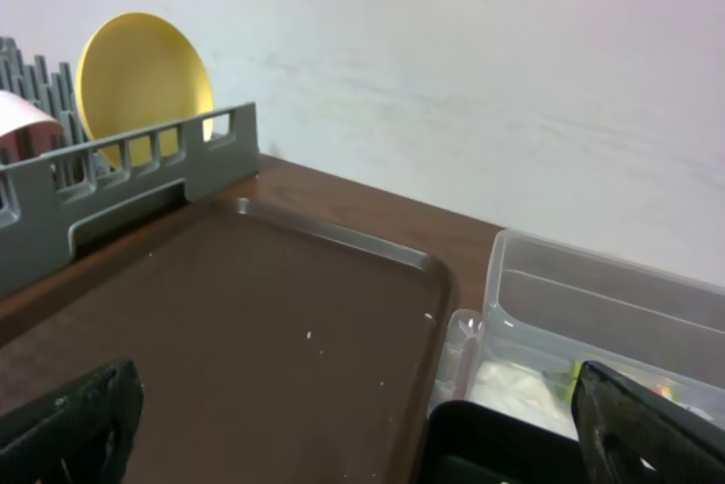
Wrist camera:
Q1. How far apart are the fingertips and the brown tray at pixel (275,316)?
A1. 11.4 inches

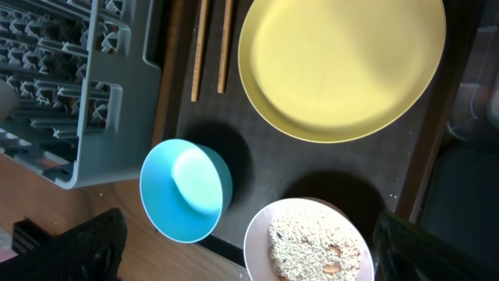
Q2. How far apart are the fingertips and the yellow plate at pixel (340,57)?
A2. 8.6 inches

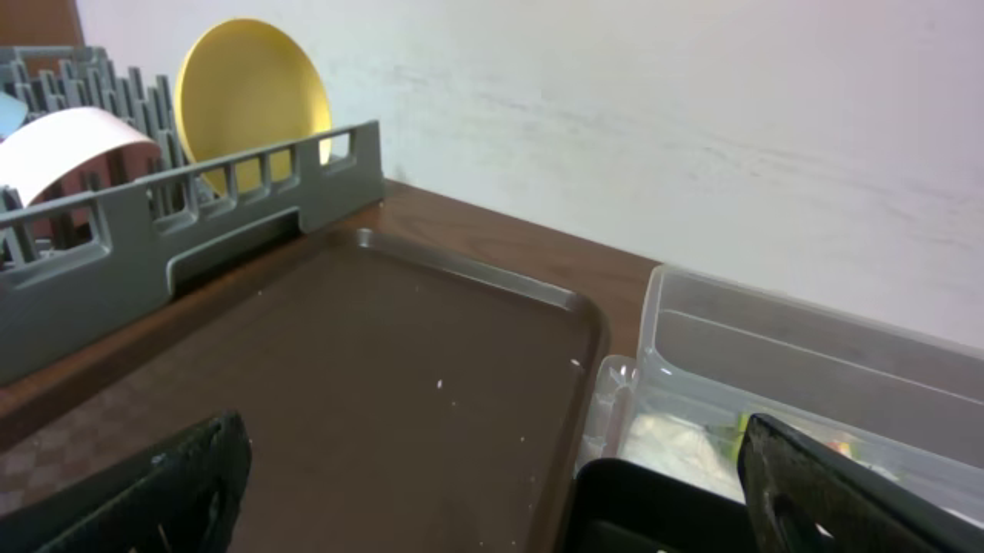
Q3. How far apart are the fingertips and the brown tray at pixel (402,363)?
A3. 11.4 inches

